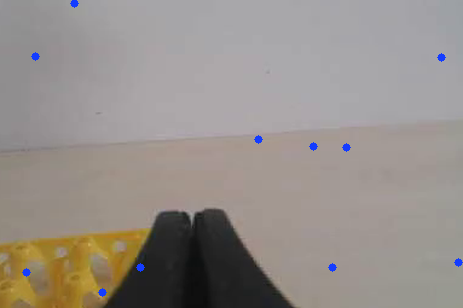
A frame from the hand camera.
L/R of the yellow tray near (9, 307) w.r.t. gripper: left
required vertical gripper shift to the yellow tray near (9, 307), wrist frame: 19 centimeters down
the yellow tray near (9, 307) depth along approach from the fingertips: 21 centimeters
